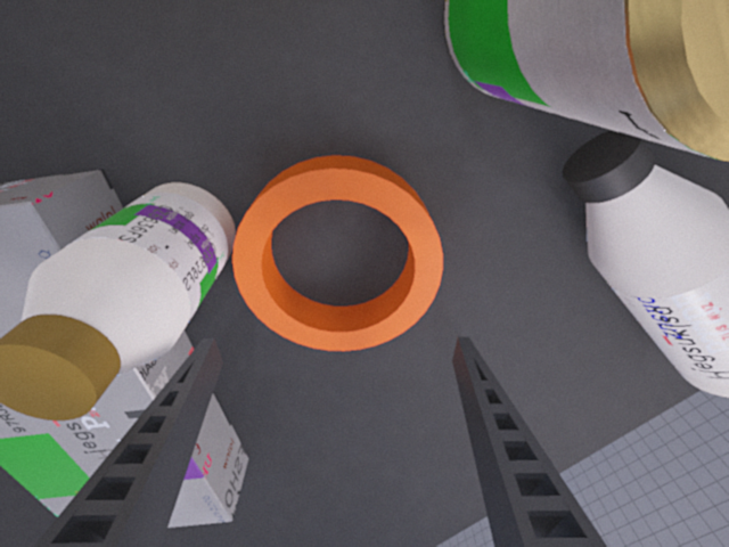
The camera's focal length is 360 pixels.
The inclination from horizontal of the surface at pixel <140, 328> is 61 deg.
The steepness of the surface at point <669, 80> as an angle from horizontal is 45 deg.
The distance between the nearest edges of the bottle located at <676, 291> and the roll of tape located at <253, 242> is 59 mm.
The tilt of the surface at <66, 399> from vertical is 90 deg.
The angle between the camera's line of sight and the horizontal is 59 deg.
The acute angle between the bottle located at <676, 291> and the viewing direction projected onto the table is 43 deg.
